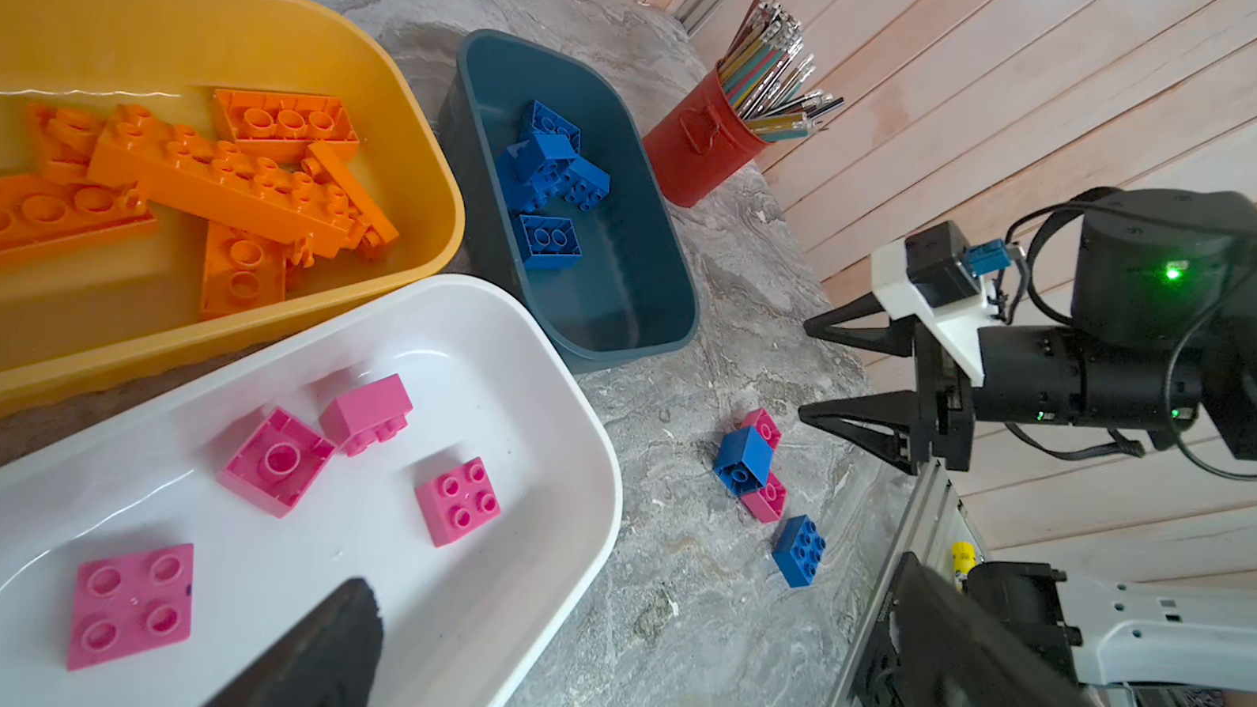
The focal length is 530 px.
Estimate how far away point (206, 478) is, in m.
0.230
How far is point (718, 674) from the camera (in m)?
0.371
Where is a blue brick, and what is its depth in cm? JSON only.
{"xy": [797, 551], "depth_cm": 44.7}
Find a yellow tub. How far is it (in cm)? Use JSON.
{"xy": [12, 28], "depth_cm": 22.2}
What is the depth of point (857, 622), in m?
0.495
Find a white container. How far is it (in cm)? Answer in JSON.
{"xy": [117, 492], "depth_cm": 20.8}
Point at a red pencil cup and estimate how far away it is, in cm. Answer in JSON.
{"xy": [702, 142], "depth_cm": 52.7}
